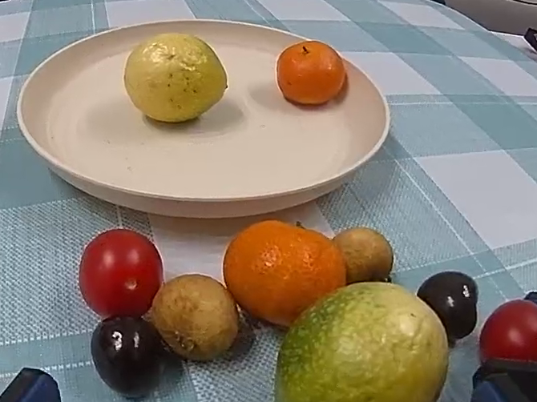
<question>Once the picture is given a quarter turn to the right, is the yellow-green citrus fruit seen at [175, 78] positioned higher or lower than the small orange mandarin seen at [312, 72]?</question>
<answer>higher</answer>
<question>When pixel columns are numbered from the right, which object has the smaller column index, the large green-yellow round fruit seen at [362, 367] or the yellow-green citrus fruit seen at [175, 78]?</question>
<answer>the large green-yellow round fruit</answer>
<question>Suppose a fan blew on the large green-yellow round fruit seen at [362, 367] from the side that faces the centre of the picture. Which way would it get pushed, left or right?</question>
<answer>right</answer>
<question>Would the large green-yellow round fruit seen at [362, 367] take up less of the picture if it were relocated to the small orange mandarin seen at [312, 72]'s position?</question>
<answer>yes</answer>
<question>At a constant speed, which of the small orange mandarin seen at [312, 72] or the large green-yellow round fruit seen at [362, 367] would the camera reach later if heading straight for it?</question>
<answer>the small orange mandarin</answer>
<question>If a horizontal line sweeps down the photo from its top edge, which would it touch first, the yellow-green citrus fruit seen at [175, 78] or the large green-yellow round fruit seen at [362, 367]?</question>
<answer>the yellow-green citrus fruit</answer>
